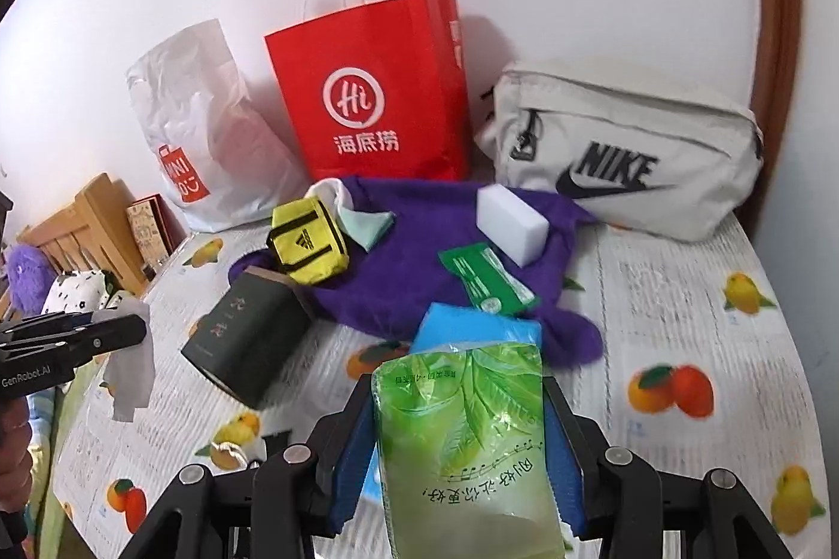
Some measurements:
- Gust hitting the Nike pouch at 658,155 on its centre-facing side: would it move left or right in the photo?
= right
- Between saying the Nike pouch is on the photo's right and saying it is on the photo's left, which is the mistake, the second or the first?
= the second
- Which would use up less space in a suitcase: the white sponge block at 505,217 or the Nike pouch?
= the white sponge block
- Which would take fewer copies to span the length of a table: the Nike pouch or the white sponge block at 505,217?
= the Nike pouch
